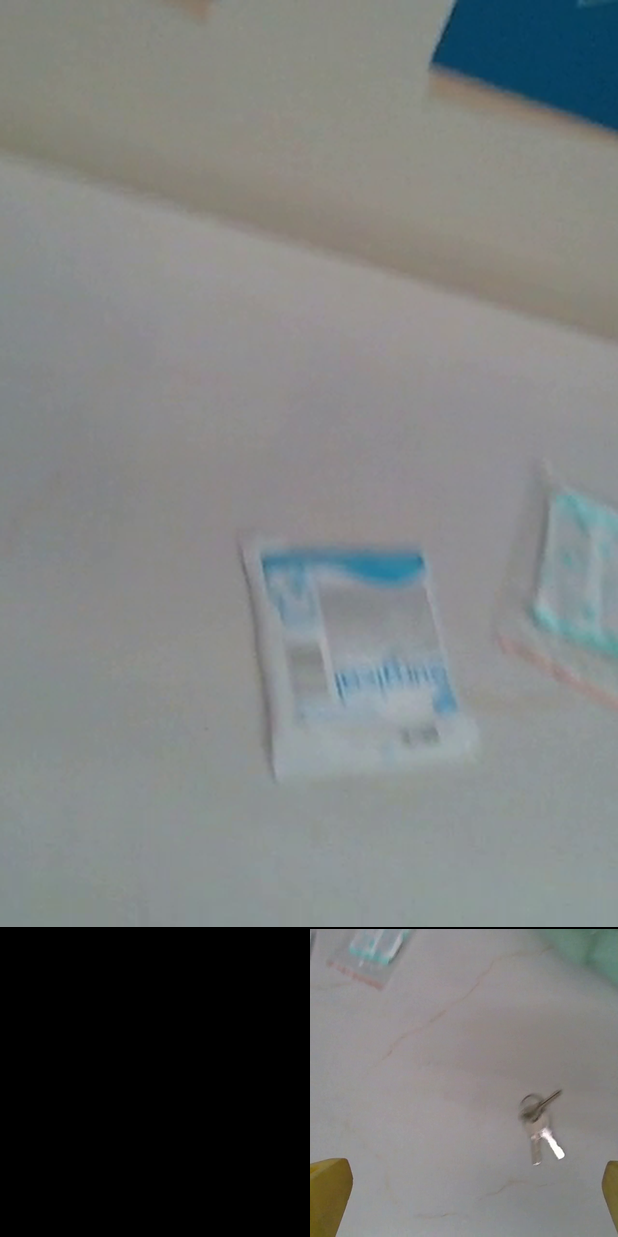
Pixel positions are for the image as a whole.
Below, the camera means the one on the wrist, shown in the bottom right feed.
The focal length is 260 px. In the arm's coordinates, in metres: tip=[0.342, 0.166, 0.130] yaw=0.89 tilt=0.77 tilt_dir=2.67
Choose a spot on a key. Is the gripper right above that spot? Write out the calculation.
Key: at (540, 1127)
Spot straight below the gripper: (506, 1163)
Gap right in the image ≈ 0.029 m
Gap up in the image ≈ 0.028 m
Image right, in the arm's axes = (cos(yaw), sin(yaw)) = (cos(0.89), sin(0.89)) = (0.629, 0.777)
Image up, in the arm's axes = (-sin(yaw), cos(yaw)) = (-0.777, 0.629)
Move = gap right · image right + gap up · image up = 0.029 · (0.629, 0.777) + 0.028 · (-0.777, 0.629) = (-0.004, 0.040) m
Goal = tip + move = (0.342, 0.166) + (-0.004, 0.040) = (0.338, 0.206) m
Length of the move = √((-0.004)² + 0.040²) = 0.040 m
Lined up (within 0.02 m)? 0.040 ≥ 0.02, so no
